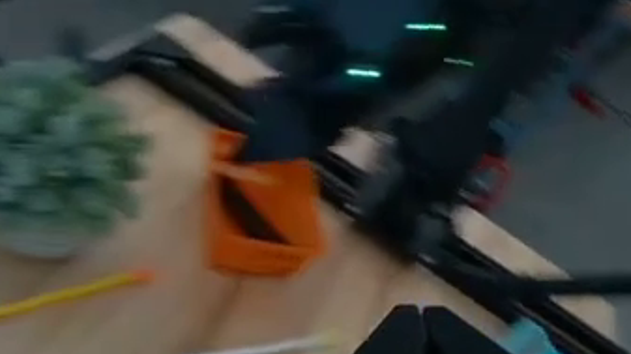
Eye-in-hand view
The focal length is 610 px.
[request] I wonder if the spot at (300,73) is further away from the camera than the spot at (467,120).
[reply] No.
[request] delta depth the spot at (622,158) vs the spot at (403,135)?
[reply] ~313.5cm.
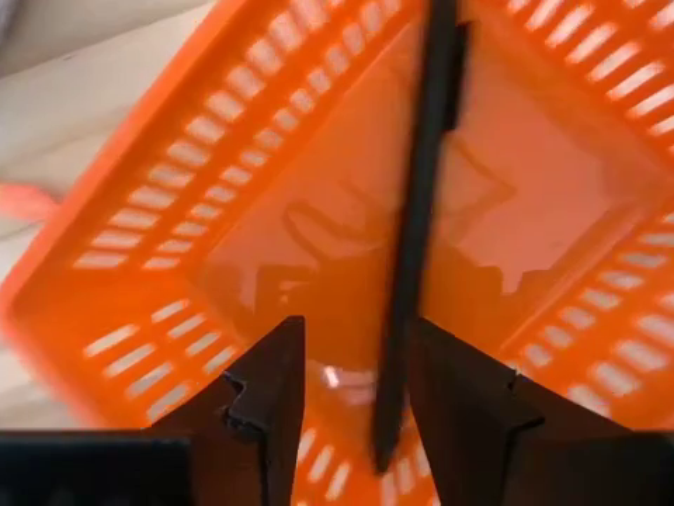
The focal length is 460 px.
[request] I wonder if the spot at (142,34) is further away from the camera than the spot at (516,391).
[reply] Yes.
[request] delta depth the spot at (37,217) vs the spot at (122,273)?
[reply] ~3.6cm.
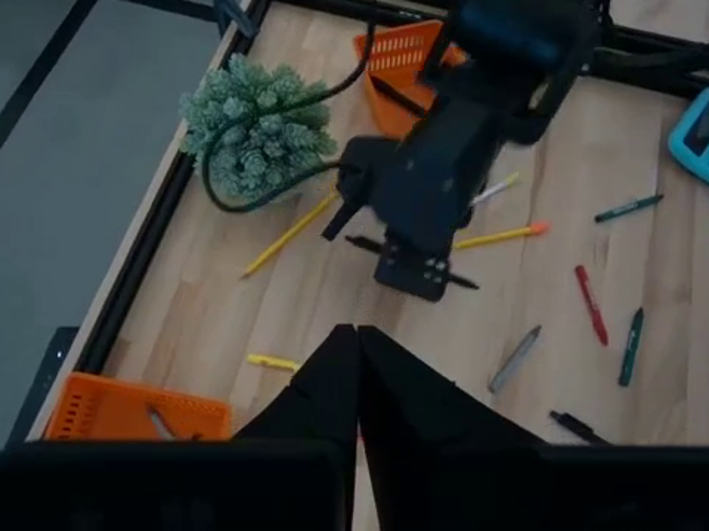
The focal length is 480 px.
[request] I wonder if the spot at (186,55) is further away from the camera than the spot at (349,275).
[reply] Yes.
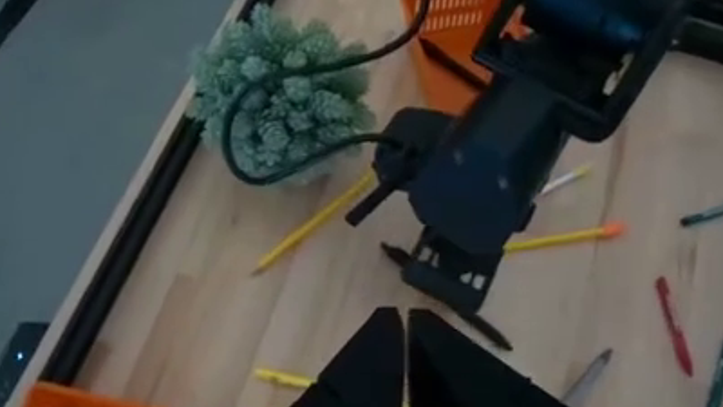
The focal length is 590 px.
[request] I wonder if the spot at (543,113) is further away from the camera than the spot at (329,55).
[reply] No.
